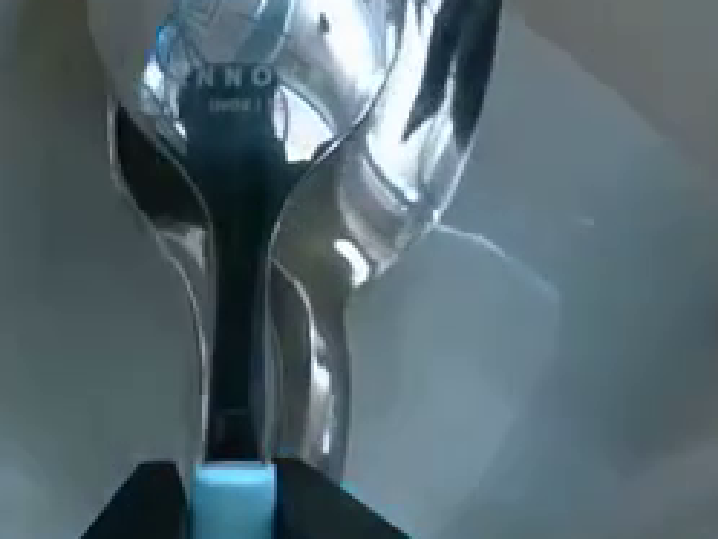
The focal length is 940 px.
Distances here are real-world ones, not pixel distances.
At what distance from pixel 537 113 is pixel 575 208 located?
0.68 inches

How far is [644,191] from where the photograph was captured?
17.4 centimetres

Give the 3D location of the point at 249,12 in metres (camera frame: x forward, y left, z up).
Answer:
(0.102, 0.012, 0.027)

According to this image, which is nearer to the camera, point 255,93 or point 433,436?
point 255,93

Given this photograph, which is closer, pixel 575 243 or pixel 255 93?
pixel 255 93

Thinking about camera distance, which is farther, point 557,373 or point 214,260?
point 557,373

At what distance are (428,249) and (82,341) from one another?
5.9 cm

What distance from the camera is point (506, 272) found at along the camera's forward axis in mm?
168

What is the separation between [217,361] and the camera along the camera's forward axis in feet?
0.33

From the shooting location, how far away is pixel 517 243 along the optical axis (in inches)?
6.61

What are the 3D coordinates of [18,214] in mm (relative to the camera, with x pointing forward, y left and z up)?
(140, 52, 9)

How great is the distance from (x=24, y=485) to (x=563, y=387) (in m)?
0.09

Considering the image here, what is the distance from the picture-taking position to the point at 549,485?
173 mm

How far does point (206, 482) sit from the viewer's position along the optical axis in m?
0.09

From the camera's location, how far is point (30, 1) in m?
0.14

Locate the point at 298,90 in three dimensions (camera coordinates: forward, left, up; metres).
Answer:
(0.104, 0.007, 0.019)

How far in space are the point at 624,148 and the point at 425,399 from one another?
0.175 feet

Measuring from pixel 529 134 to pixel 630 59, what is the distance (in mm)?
21

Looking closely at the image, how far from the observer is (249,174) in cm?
10.1

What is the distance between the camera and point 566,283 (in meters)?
0.17

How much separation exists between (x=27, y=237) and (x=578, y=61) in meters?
0.09
